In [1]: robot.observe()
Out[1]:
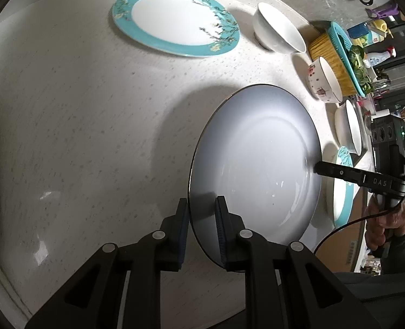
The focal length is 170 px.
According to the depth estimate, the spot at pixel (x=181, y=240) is 7.6 cm from the camera.
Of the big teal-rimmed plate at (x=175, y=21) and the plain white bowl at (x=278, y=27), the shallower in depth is the big teal-rimmed plate.
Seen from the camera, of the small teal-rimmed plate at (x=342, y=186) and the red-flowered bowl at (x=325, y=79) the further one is the small teal-rimmed plate.
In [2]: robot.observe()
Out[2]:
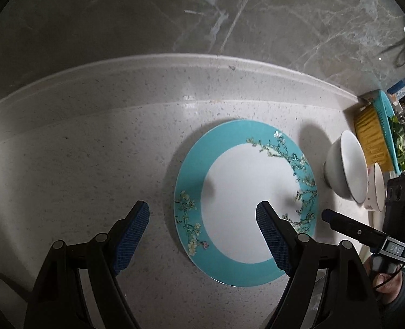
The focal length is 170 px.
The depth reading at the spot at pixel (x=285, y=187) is 20.1 cm.
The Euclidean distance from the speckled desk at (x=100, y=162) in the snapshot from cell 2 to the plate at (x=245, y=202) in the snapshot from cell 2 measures 15.7 cm.
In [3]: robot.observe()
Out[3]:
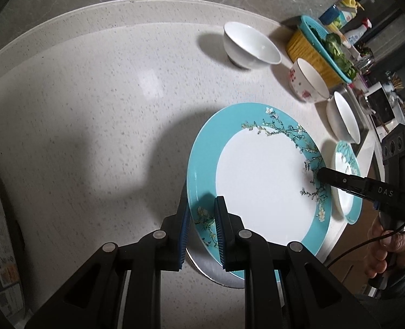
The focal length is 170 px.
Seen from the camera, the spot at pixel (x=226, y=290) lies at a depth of 16.2 cm.
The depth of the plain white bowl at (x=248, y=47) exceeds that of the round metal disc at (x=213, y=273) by 13.9 cm.
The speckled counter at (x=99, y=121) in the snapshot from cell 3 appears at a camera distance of 17.8 cm.
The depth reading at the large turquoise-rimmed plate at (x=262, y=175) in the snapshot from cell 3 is 16.4 cm.
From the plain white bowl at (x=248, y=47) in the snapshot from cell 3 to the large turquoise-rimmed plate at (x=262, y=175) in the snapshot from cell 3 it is 31.2 cm.
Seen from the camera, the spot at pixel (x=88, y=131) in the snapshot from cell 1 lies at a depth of 13.3 cm.
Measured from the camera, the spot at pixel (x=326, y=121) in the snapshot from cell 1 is 36.7 cm away.
